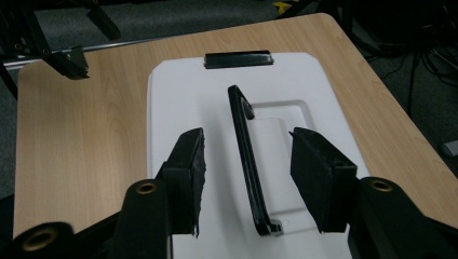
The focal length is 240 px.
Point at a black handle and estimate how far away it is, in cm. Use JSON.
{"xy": [268, 225], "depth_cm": 13.8}
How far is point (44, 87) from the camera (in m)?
0.37
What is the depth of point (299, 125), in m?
0.22
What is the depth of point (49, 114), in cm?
34.9
